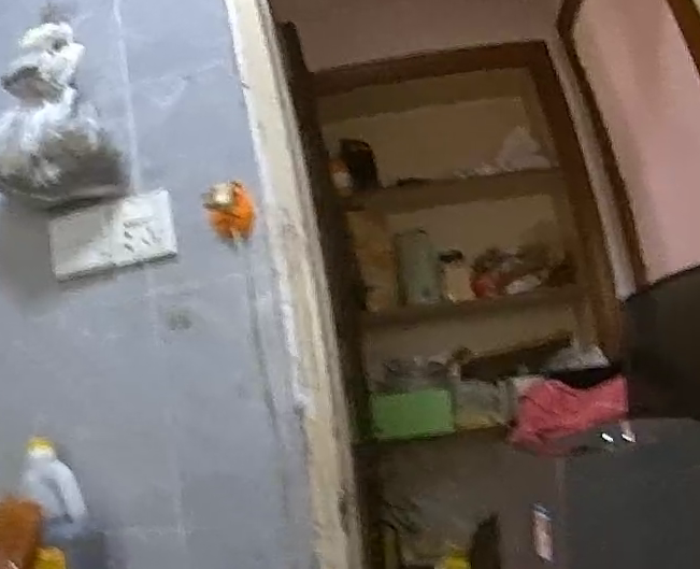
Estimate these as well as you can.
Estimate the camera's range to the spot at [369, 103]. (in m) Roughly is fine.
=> I'd say 2.24 metres.
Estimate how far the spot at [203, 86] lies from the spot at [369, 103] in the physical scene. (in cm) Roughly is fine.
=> Looks like 146 centimetres.
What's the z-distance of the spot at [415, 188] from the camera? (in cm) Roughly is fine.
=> It's roughly 210 centimetres from the lens.
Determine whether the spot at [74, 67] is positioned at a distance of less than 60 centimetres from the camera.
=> no
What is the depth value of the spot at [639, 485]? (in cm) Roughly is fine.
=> 106 centimetres from the camera.
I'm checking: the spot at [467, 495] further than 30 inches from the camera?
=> yes
